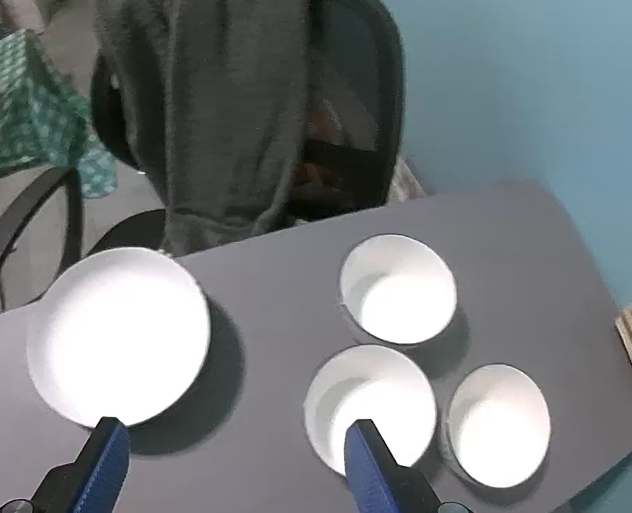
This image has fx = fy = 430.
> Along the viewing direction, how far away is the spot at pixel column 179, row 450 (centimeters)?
34.1cm.
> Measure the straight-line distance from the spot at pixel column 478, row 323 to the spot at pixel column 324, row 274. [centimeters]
Close to 17.7cm.
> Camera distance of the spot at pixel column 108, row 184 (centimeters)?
133.6cm, roughly.
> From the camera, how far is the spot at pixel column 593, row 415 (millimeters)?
Maybe 406mm.
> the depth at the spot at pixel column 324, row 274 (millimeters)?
Somewhere near 452mm.
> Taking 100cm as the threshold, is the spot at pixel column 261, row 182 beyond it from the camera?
no
